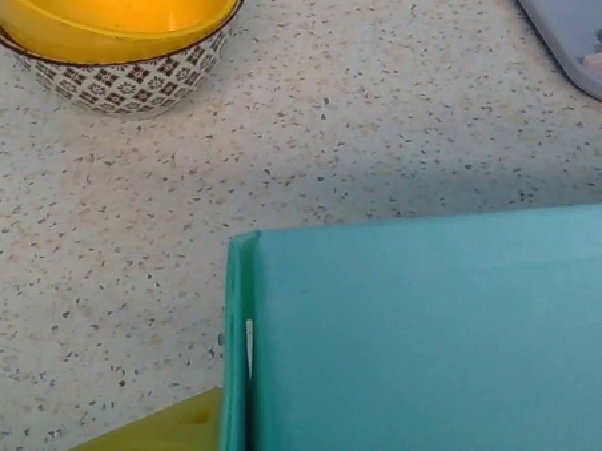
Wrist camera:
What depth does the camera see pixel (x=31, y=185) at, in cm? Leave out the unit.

23.3

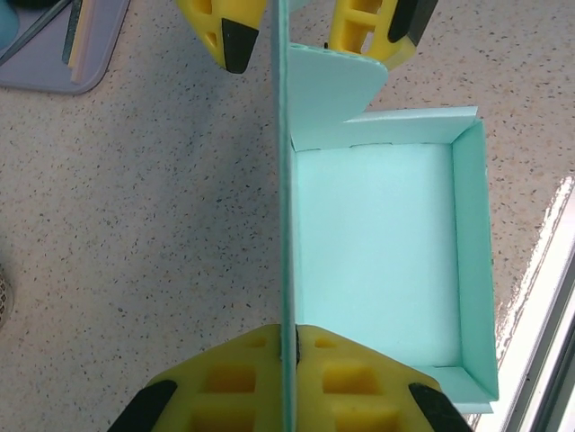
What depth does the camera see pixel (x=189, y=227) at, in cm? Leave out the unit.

32.1

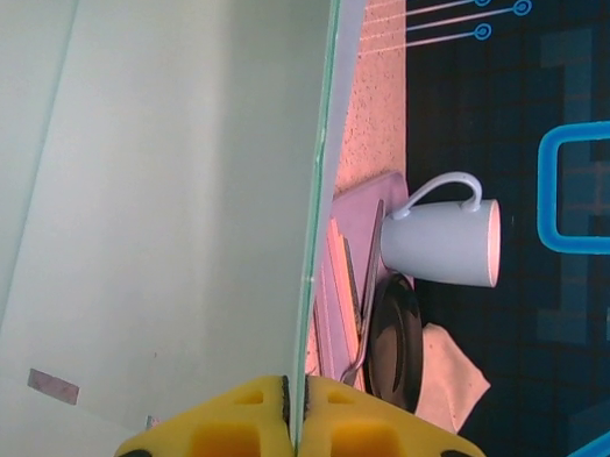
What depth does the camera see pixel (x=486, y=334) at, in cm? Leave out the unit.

52.2

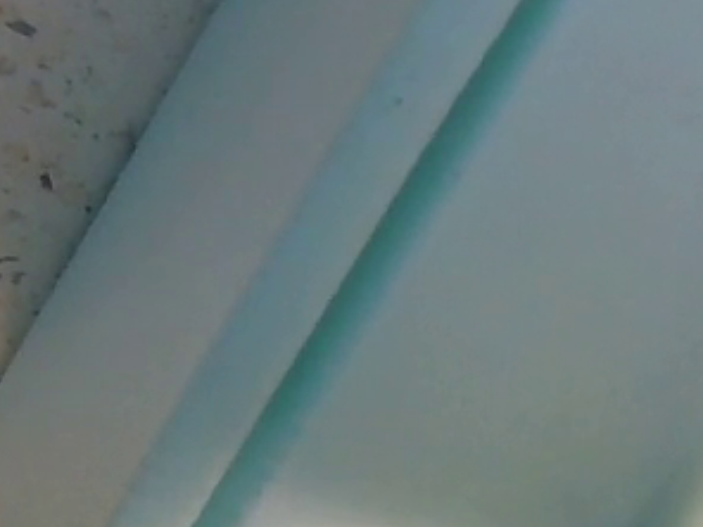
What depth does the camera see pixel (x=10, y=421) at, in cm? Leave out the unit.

9.2

